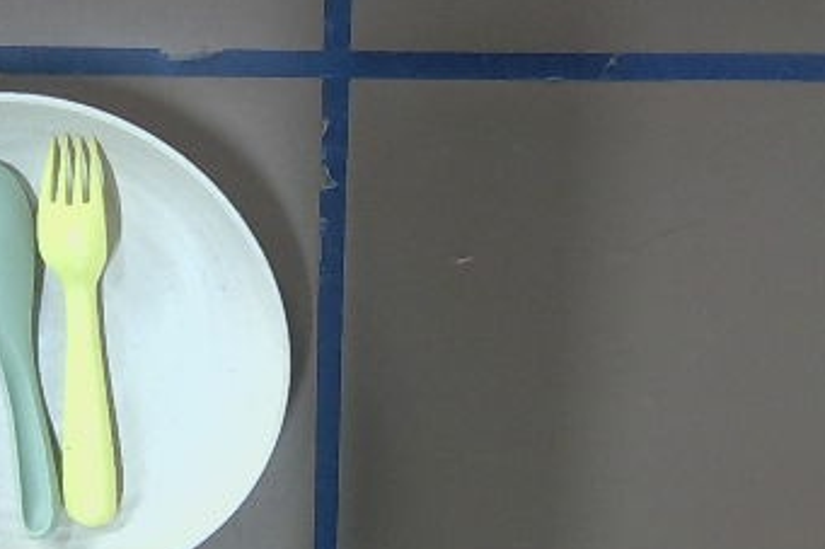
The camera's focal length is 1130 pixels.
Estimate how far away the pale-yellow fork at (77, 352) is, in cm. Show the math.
Real size ≈ 15.2 cm
Edge pixels: (68, 136), (85, 522)
Size in pixels = √((85 - 68)² + (522 - 136)²) = 386 px
Distance from the camera = focal length × real size / size in pixels = 1130 × 15.2 / 386 = 44.5 cm
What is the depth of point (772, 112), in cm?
41.4
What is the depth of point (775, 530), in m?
0.473
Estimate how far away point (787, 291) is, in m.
0.437
